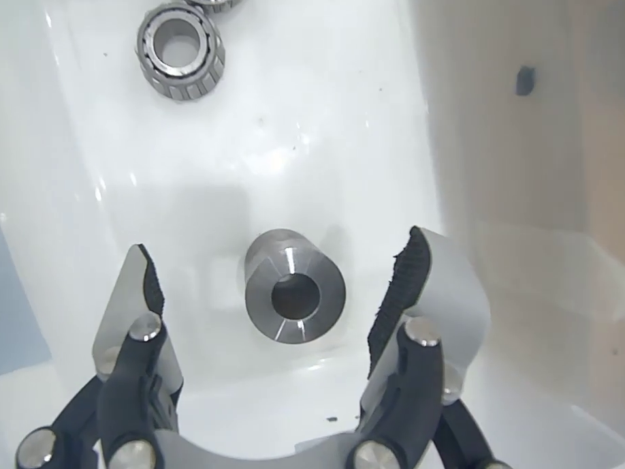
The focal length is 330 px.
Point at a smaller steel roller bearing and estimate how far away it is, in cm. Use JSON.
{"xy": [173, 32], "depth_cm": 13.5}
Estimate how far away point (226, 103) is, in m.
0.152
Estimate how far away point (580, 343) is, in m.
0.110
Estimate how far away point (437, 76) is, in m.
0.147
